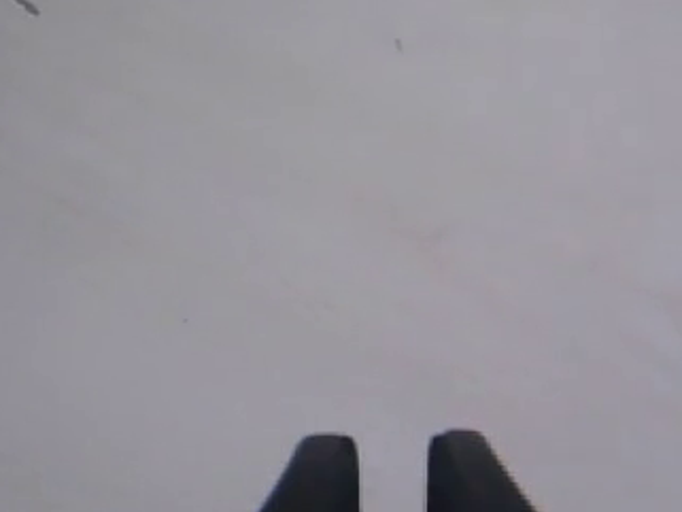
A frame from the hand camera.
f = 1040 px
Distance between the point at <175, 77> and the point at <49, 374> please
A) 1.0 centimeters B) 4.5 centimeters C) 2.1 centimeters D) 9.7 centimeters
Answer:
D
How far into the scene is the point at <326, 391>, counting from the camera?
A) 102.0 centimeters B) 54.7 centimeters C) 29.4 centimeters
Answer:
C
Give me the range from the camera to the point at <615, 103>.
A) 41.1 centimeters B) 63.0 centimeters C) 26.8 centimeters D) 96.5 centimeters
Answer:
C
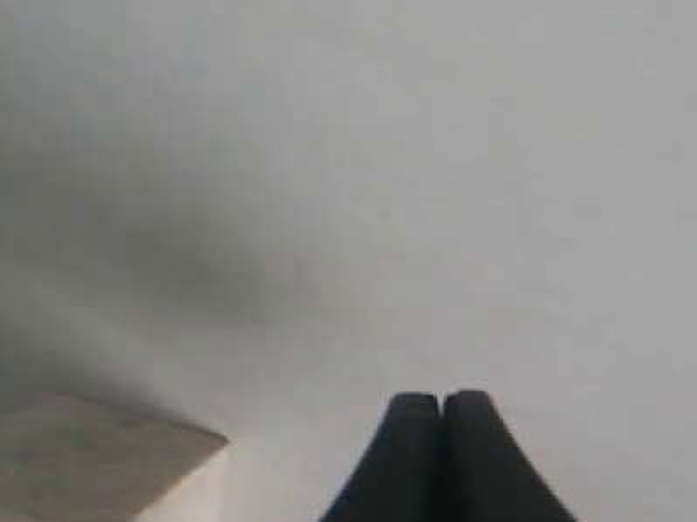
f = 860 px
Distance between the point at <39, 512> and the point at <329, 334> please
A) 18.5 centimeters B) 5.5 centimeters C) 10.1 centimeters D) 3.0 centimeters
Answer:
B
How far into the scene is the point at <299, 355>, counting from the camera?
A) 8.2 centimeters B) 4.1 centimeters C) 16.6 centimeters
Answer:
C
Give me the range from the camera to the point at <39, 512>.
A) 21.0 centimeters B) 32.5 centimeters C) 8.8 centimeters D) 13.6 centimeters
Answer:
D
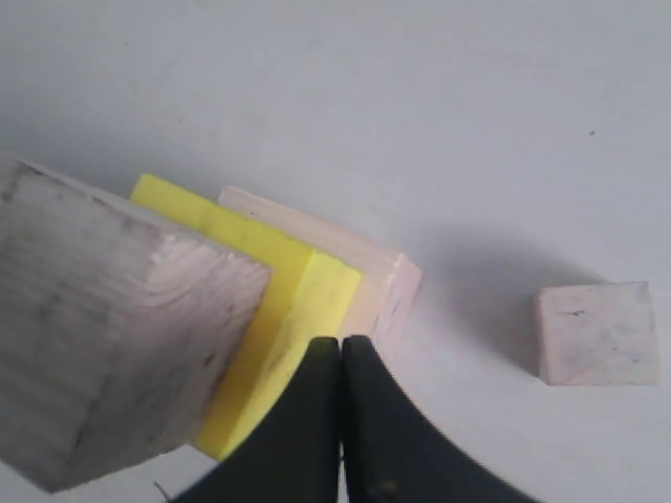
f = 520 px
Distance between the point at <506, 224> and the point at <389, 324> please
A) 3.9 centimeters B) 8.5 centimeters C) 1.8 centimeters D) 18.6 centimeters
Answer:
B
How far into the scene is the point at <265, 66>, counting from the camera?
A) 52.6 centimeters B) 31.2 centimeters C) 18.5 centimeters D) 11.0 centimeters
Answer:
B
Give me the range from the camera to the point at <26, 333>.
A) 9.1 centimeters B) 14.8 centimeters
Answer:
A
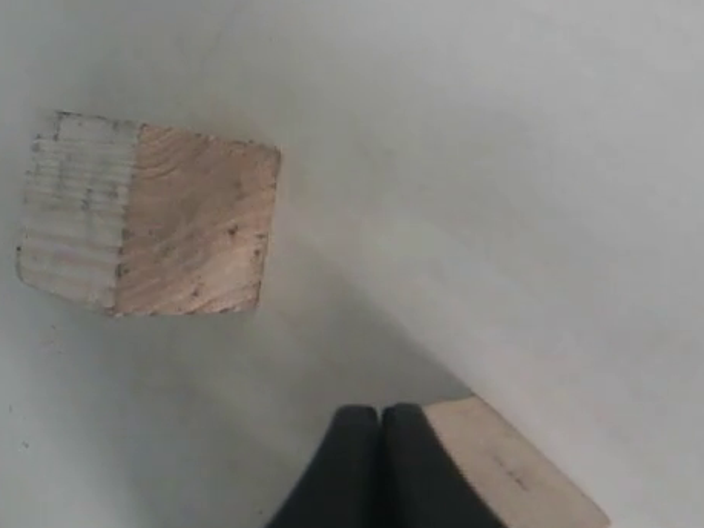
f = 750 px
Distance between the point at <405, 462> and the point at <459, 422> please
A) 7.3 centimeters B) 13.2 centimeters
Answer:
A
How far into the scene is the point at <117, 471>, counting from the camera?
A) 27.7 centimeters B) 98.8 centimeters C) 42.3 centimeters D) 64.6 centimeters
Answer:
A
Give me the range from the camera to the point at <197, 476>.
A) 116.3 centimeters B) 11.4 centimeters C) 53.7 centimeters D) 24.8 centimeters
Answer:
D
